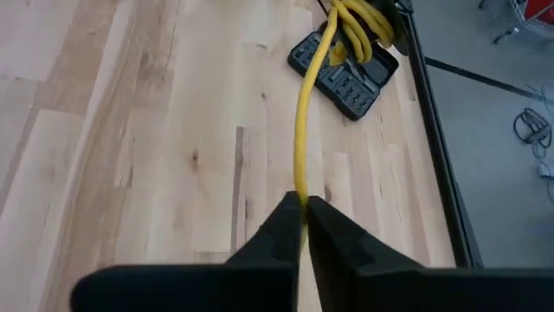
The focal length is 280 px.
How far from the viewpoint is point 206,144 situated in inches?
14.26

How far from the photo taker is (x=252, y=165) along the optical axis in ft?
1.23

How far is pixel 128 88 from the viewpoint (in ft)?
1.15

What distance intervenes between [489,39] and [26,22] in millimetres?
3066

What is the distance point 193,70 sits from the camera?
1.292ft

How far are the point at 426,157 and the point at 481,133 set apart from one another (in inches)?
70.00

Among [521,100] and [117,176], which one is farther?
[521,100]

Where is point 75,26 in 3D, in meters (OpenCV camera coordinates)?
(-0.260, -0.167, 0.356)

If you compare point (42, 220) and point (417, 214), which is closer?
point (42, 220)

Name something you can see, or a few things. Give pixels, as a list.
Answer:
- yellow cord (302,147)

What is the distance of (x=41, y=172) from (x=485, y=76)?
105.91 inches

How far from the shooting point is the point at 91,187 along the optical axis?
29.8cm

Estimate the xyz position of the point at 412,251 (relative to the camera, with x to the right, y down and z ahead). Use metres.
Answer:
(0.200, 0.141, 0.417)

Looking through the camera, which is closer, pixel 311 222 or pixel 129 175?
pixel 311 222

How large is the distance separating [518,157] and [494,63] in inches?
33.20

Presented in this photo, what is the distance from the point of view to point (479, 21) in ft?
7.98

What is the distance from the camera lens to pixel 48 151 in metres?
0.30

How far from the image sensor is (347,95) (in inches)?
18.06
